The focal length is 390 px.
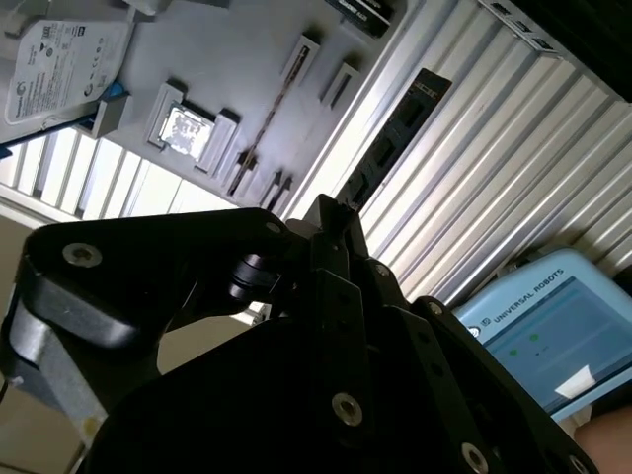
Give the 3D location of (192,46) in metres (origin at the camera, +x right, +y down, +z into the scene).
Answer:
(-0.095, -0.147, 0.300)

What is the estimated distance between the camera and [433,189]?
1.177 ft

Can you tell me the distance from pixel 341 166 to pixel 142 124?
0.569ft

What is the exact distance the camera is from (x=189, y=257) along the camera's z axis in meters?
0.086

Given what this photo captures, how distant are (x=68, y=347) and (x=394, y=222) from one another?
0.334m

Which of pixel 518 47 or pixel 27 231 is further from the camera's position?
pixel 27 231

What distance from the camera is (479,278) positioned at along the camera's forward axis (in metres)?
0.408

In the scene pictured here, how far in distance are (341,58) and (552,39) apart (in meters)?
0.157

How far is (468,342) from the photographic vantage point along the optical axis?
0.351 ft

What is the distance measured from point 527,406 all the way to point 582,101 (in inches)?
12.88

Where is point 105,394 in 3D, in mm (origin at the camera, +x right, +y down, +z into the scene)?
(-34, 26, 62)

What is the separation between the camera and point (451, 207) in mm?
369

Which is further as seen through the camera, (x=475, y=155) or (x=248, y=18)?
(x=475, y=155)

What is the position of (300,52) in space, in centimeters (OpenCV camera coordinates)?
(-1.0, -13.6, 28.7)

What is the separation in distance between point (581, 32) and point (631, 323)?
346 millimetres

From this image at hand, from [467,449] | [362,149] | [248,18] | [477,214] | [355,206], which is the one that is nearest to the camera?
[467,449]

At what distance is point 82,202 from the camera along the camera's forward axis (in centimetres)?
37.2

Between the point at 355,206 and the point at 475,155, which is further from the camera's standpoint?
the point at 475,155

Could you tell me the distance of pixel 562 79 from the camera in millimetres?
312

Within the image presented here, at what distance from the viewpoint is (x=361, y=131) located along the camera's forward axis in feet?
1.096

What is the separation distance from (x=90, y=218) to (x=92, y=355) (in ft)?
1.246

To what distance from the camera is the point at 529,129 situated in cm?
33.2

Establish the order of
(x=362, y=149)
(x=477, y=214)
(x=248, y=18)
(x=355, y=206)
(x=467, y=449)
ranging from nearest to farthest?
(x=467, y=449), (x=355, y=206), (x=248, y=18), (x=362, y=149), (x=477, y=214)
